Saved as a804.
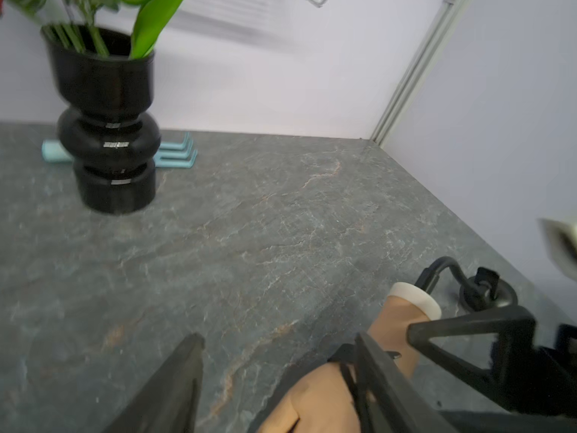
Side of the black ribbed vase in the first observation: left.
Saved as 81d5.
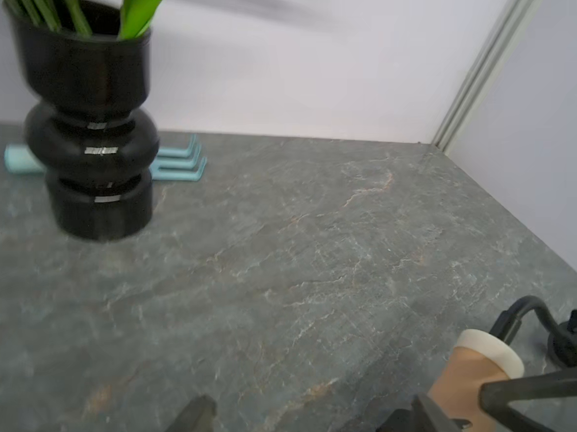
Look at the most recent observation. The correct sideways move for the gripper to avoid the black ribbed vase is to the right.
